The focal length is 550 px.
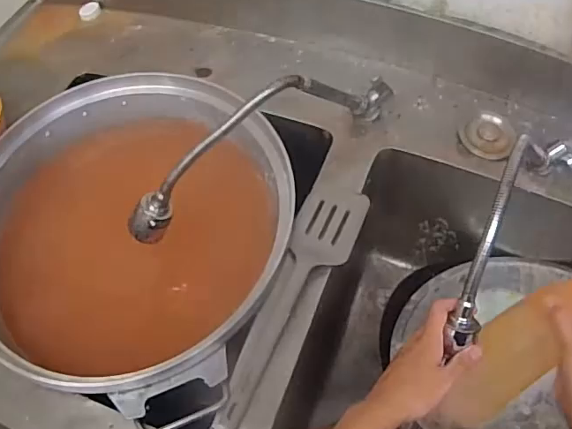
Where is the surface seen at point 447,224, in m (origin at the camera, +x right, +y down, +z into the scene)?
(0.258, 0.014, 0.850)

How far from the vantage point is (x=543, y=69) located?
0.795 m

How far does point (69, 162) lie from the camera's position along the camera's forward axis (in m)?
0.795

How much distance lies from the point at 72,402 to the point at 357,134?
0.510 meters

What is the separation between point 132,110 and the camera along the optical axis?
818 millimetres

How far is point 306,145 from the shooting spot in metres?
0.737

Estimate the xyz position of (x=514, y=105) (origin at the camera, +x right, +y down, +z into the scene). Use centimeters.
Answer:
(34.0, -17.3, 76.3)

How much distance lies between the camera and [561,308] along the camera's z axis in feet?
1.560

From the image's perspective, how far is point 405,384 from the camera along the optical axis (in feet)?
1.498

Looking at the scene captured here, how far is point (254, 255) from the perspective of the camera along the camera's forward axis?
84.6 centimetres

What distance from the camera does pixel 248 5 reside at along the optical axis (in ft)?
2.813

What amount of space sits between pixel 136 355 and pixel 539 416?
0.632m

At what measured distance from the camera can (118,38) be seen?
2.859 ft

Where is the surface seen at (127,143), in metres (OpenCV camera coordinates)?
(-0.247, -0.113, 0.818)
